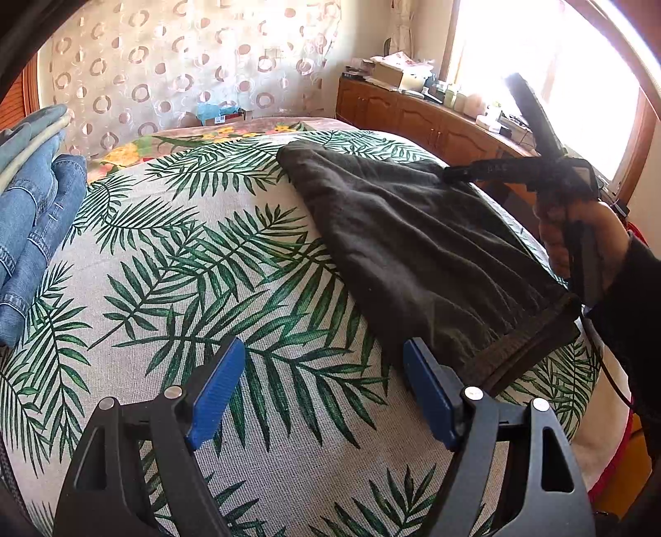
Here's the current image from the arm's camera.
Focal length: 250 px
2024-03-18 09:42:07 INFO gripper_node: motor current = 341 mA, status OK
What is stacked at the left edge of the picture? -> Folded clothing, including blue denim.
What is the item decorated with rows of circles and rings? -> It appears to be a pale curtain hanging at the back of the room.
Identify whichever of pixel (293,422) and the soft charcoal pants at (417,252) lies farther from the camera. Answer in a sentence. -> As for pixel (293,422) and the soft charcoal pants at (417,252), the farther away is the soft charcoal pants at (417,252).
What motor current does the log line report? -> The log line reports a motor current of 341 mA.
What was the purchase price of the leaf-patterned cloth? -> The photo does not show the price of the cloth, so I cannot tell.
The woven leaf-print cloth at (231,264) is it farther from camera than pixel (342,417)? -> Yes.
